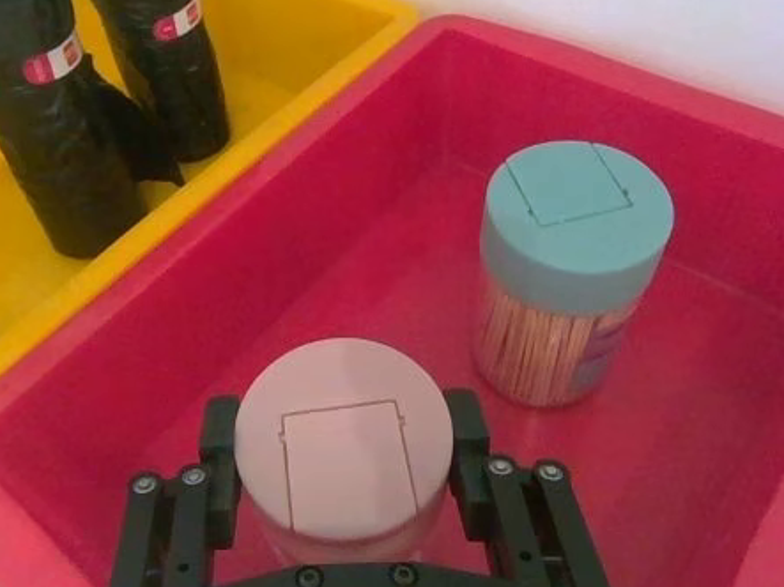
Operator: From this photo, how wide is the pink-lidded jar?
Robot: About 5 centimetres.
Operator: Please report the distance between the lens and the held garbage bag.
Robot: Roughly 24 centimetres from the viewpoint.
